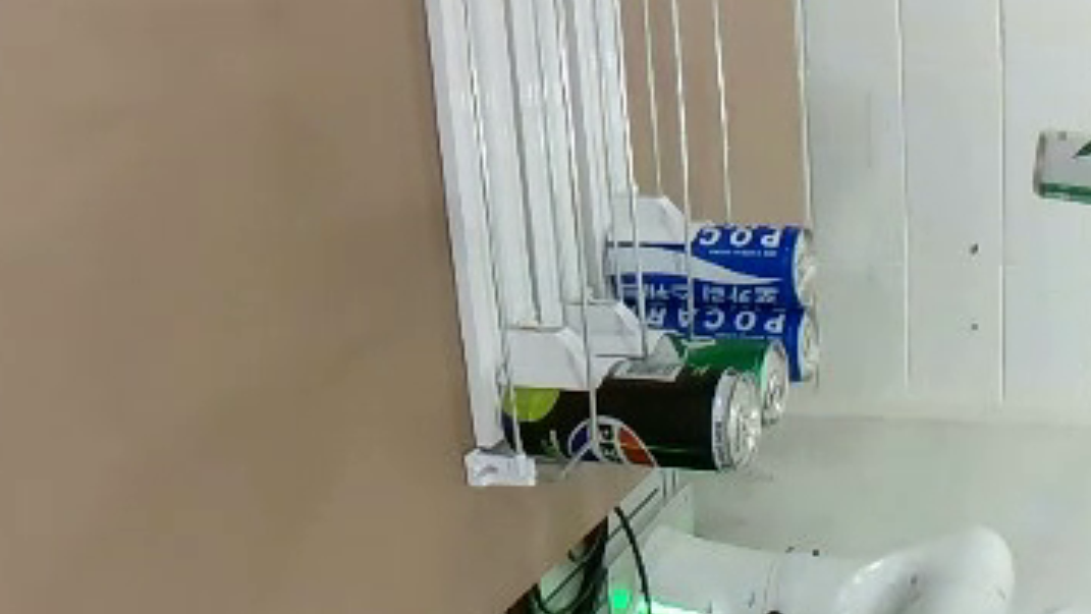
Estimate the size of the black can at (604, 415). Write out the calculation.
Real size ≈ 13.5 cm
Endpoints: (508, 415), (759, 415)
Apparent size = 759 - 508 = 251 px
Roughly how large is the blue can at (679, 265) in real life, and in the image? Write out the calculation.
Real size ≈ 13.7 cm
Endpoints: (606, 265), (814, 265)
Apparent size = 814 - 606 = 208 px
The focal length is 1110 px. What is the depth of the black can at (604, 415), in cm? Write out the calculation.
Depth = focal length × real size / apparent size = 1110 × 13.5 / 251 = 59.7 cm
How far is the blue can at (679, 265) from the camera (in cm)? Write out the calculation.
Depth = focal length × real size / apparent size = 1110 × 13.7 / 208 = 73.1 cm
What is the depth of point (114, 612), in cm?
37.1
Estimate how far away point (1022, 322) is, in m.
2.029
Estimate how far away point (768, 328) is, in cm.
71.4
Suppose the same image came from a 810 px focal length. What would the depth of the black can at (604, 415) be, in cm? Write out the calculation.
Depth = focal length × real size / apparent size = 810 × 13.5 / 251 = 43.6 cm
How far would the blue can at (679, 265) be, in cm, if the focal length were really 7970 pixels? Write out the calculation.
Depth = focal length × real size / apparent size = 7970 × 13.7 / 208 = 524.9 cm
